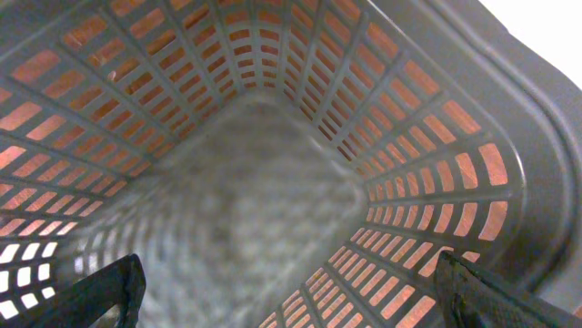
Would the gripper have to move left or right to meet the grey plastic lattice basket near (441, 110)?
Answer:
right
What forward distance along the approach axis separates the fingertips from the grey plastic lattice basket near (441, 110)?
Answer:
4.5 inches
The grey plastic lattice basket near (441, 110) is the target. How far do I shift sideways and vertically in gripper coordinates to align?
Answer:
right by 3.8 inches, then up by 0.8 inches
